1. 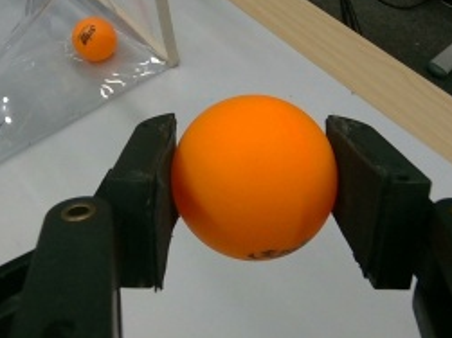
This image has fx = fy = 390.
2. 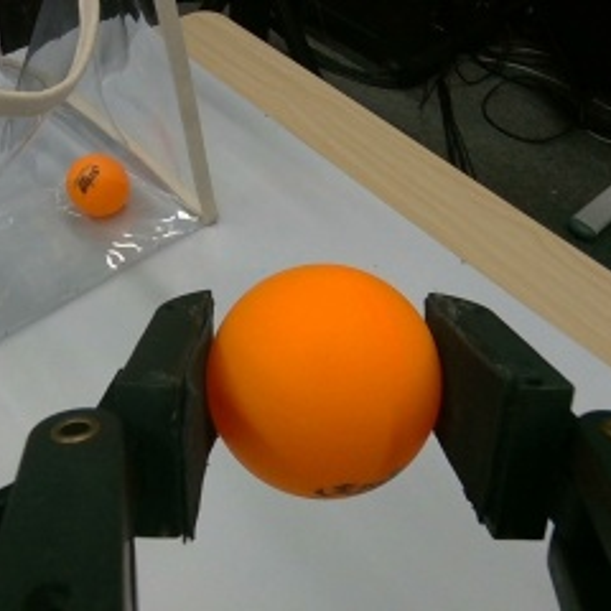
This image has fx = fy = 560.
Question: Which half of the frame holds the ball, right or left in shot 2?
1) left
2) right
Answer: 1

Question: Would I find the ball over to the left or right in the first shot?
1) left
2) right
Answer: 1

